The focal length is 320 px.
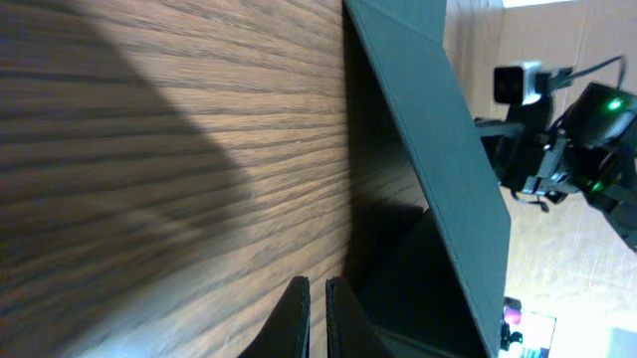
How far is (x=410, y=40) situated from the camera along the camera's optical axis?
8.25 inches

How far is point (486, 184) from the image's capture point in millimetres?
250

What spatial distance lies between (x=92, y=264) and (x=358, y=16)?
14.2 cm

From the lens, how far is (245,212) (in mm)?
112

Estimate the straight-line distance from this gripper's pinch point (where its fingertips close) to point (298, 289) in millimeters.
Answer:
16

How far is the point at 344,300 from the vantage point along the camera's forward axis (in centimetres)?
7.6

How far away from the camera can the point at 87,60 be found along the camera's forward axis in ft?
0.215

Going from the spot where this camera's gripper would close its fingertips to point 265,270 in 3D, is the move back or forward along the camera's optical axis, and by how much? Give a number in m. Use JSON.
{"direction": "forward", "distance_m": 0.031}

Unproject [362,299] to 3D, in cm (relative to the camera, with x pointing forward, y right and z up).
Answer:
(19.2, 2.5, -7.2)

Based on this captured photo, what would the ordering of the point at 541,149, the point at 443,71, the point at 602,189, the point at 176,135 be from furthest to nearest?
1. the point at 602,189
2. the point at 541,149
3. the point at 443,71
4. the point at 176,135

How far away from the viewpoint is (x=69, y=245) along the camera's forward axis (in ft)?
0.221

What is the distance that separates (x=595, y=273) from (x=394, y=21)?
0.898 metres

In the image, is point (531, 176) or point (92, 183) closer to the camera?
point (92, 183)

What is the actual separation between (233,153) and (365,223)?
12.9cm

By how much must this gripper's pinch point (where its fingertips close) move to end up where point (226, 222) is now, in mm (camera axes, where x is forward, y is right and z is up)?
(10, -30, 20)

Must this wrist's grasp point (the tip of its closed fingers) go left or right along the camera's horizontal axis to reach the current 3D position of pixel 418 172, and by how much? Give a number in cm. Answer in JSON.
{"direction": "right", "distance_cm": 4.5}

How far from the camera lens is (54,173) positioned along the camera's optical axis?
0.063 metres

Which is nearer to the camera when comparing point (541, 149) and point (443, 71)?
point (443, 71)

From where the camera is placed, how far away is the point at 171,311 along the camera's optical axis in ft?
0.300

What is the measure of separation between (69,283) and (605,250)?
100.2 cm

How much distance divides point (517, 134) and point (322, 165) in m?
0.261

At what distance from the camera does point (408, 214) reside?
0.304 metres

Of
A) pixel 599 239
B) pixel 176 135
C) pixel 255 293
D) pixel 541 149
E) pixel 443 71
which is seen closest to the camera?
pixel 176 135

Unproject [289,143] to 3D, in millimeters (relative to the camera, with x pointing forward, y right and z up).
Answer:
(129, -13, 14)

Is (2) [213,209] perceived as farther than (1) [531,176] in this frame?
No

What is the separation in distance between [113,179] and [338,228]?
4.85 inches

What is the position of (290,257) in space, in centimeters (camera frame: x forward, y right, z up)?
(14.1, -1.3, -3.4)
